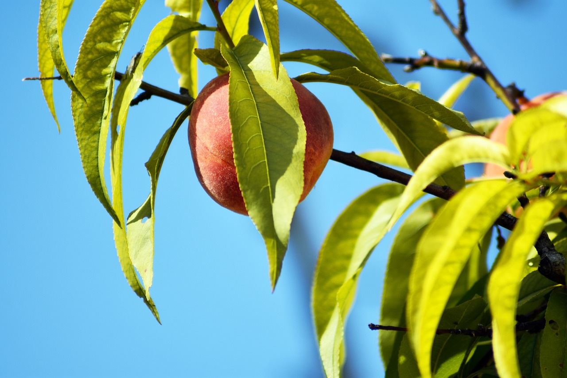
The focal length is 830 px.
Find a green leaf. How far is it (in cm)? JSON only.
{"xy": [117, 179], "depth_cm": 36.3}
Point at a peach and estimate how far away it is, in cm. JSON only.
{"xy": [221, 142], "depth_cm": 37.1}
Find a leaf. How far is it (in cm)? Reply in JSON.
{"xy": [265, 145], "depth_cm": 33.1}
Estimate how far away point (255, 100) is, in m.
0.34
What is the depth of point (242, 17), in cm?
43.7
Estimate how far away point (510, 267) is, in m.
0.28
